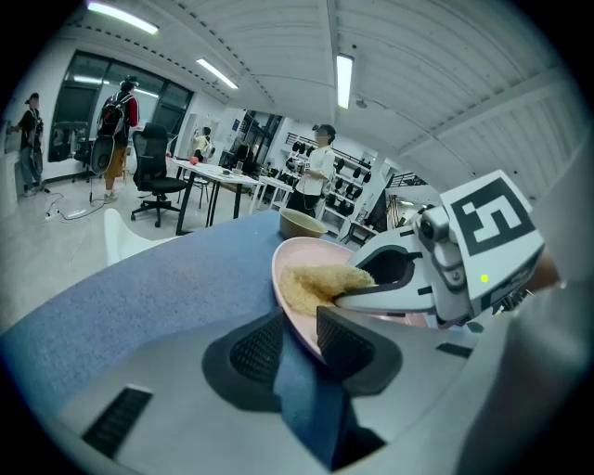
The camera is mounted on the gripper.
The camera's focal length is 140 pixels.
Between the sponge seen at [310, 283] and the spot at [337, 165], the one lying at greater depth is the spot at [337, 165].
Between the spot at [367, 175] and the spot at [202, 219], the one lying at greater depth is the spot at [367, 175].
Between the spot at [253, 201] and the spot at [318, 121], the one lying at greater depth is the spot at [318, 121].
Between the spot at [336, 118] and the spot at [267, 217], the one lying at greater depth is the spot at [336, 118].
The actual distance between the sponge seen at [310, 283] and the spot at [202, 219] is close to 214 cm.
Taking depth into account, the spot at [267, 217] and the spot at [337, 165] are 316 cm apart.
